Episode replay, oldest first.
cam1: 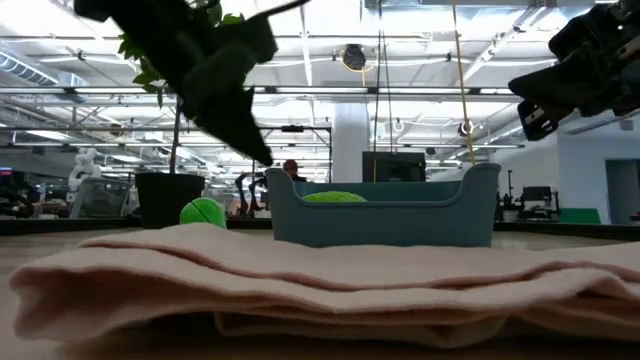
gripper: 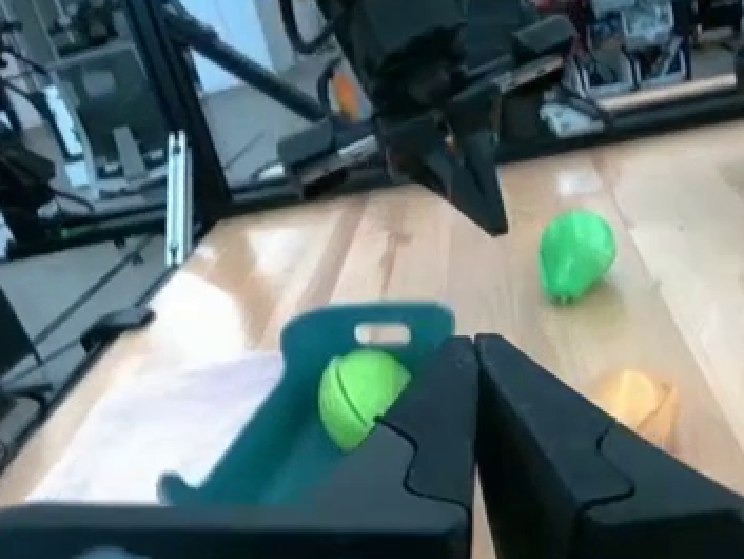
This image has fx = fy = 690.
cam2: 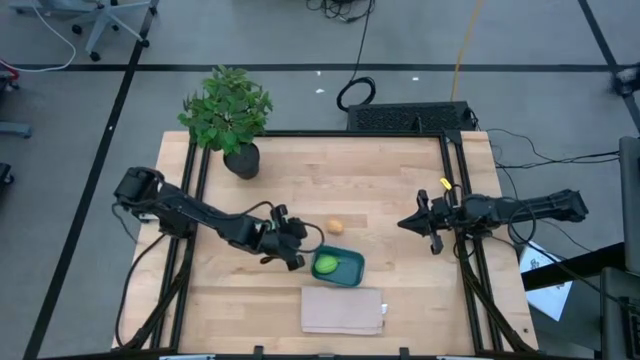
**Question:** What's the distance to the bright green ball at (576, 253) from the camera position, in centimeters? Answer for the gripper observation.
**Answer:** 43.6

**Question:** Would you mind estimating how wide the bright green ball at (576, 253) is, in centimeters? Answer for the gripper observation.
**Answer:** 5.0

